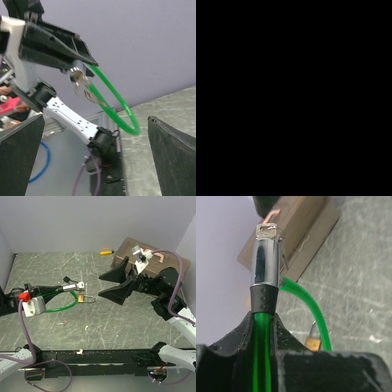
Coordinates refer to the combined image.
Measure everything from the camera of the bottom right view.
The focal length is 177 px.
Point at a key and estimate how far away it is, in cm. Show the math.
Pixel: (267, 232)
Endpoints: (255, 231), (276, 230)
Apparent size = √((276 - 255)² + (231 - 230)²) = 21 px
Physical size ≈ 1.7 cm
Distance = focal length × physical size / apparent size = 177 × 1.7 / 21 = 14.3 cm
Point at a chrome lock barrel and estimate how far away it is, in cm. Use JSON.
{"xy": [264, 261], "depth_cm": 13.1}
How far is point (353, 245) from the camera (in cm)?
64.7
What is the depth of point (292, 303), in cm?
74.4
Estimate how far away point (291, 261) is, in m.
0.70
